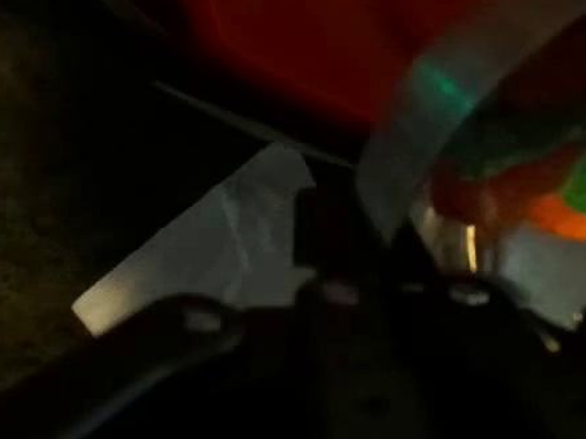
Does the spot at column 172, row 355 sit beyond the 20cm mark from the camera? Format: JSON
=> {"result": false}
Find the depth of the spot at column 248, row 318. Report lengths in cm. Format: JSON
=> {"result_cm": 13.2}
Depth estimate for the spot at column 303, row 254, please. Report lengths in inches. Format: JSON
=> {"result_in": 6.0}
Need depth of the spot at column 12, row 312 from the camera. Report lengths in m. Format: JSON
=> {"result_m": 0.492}
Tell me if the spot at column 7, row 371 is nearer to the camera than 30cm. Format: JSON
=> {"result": false}
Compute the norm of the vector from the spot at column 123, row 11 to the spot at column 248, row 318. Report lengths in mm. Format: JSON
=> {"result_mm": 151}
